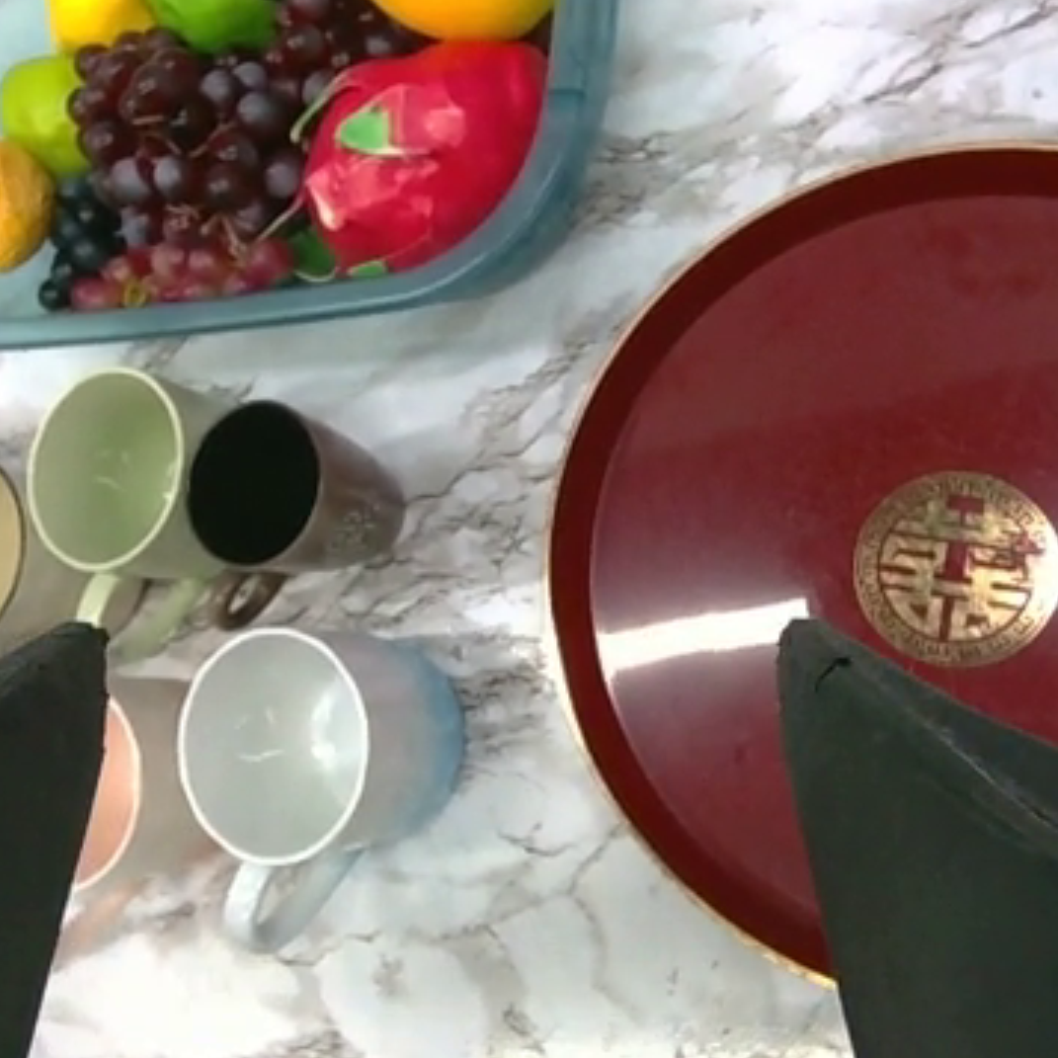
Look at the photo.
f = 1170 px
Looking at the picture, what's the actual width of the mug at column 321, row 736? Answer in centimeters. Approx. 10.8 centimeters.
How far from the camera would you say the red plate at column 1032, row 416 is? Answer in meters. Approx. 0.414 meters.
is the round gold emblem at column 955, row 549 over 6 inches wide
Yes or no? No.
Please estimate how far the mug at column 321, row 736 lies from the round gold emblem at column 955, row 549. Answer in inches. Approx. 11.1 inches.
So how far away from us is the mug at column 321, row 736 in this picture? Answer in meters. Approx. 0.527 meters.
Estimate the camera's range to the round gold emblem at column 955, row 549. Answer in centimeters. Approx. 41.9 centimeters.
